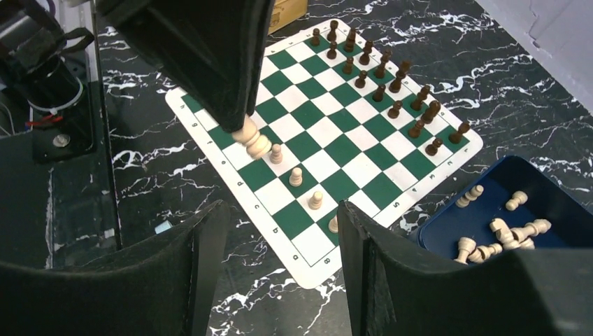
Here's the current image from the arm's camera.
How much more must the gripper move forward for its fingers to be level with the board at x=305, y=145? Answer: Approx. 0.205 meters.
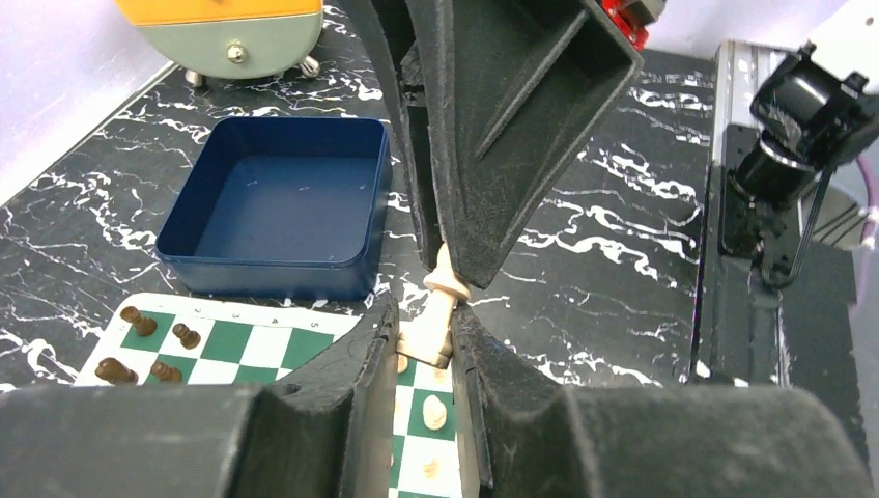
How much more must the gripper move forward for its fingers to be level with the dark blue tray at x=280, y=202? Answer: Approx. 0.263 meters.
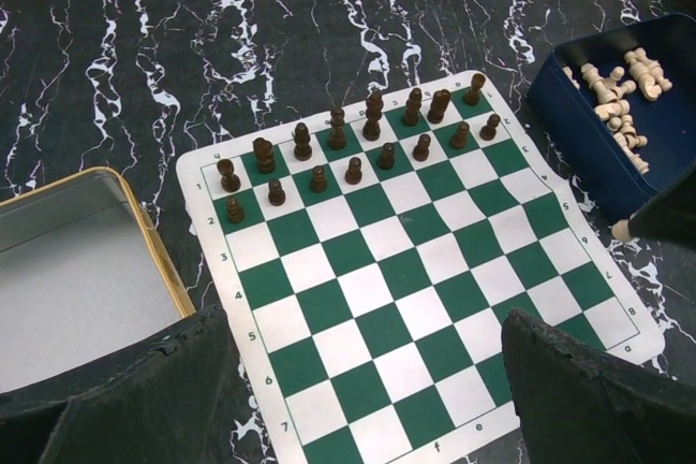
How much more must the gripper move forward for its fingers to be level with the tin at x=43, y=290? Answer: Approx. 0.136 meters.
